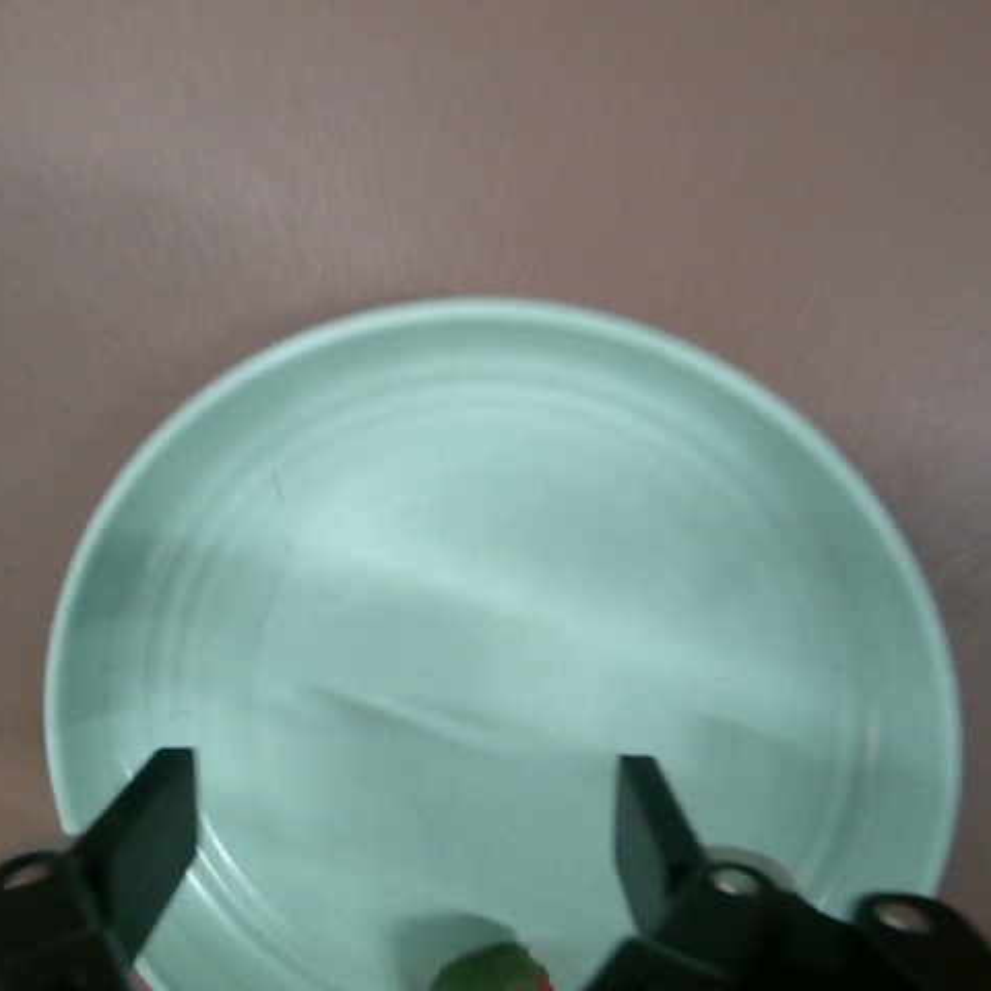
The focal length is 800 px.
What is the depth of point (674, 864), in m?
0.12
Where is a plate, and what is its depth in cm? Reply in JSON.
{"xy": [494, 537], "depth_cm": 18.9}
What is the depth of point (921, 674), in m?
0.16
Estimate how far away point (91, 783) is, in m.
0.19
